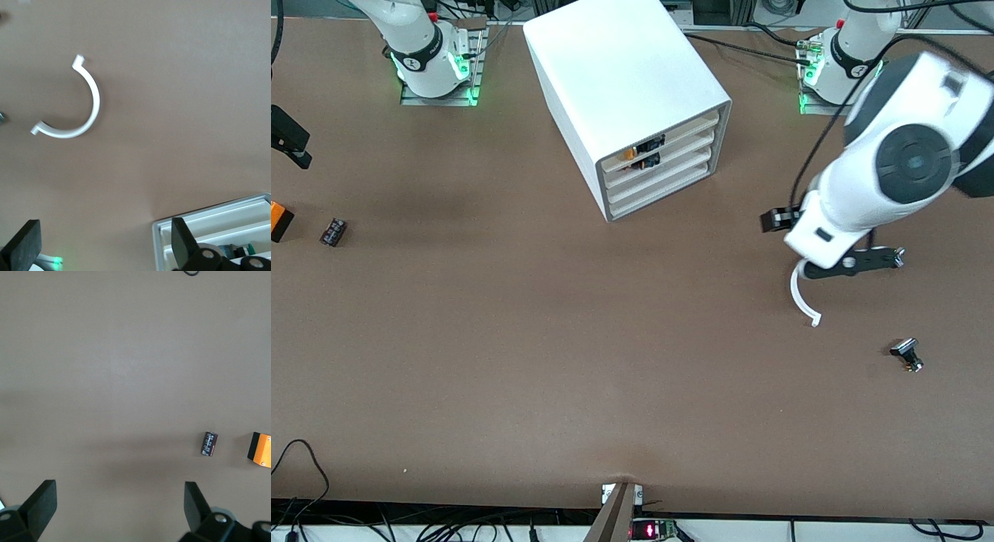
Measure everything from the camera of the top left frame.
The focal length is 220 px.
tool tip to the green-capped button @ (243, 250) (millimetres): 416
